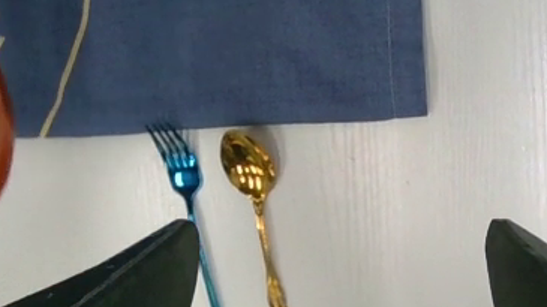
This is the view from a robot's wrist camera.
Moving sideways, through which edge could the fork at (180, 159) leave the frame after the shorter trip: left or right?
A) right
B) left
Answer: B)
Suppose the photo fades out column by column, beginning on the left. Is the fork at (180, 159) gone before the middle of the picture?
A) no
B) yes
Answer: B)
